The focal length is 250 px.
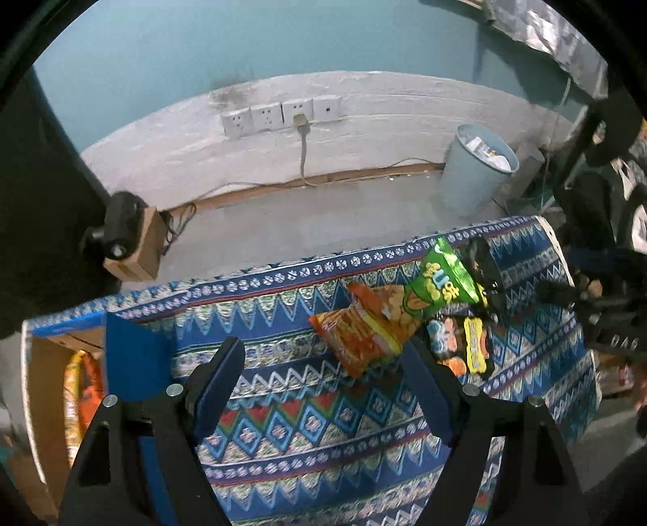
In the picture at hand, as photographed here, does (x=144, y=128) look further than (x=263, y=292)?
Yes

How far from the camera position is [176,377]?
0.758 ft

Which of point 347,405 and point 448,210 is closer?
point 347,405

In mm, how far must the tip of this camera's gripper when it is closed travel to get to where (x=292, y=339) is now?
138

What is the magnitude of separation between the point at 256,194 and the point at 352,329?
74.5 cm

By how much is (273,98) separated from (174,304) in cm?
57.2

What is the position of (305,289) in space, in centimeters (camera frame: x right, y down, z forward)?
(-1.8, 1.8, 27.4)

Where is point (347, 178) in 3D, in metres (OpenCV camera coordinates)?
(0.091, -0.340, 0.850)

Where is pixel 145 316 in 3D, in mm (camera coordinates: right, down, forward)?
(-232, 58, 264)

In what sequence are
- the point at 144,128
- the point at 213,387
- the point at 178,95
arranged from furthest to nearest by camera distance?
the point at 144,128 → the point at 178,95 → the point at 213,387

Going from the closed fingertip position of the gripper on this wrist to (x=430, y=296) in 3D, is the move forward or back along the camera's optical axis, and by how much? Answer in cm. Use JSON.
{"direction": "forward", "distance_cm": 9.0}

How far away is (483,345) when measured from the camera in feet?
0.763

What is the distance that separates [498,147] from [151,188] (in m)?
1.195

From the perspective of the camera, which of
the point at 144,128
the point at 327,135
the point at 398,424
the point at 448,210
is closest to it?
the point at 398,424

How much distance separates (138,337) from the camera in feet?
0.644

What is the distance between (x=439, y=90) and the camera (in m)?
0.555

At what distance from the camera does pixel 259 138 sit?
2.108ft

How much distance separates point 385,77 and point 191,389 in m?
0.768

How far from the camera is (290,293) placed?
272 millimetres

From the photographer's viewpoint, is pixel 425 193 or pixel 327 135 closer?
pixel 327 135

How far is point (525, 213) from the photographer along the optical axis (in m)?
0.786

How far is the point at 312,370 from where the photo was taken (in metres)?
0.248

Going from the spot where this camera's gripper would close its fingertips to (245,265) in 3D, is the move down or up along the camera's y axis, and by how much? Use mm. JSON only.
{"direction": "up", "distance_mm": 55}

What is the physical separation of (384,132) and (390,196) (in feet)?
0.752

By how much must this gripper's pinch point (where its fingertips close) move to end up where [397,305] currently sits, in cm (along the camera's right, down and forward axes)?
(7.4, -0.2, 10.3)

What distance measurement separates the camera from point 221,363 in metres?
0.086

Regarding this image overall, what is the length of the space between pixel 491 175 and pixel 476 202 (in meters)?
0.156
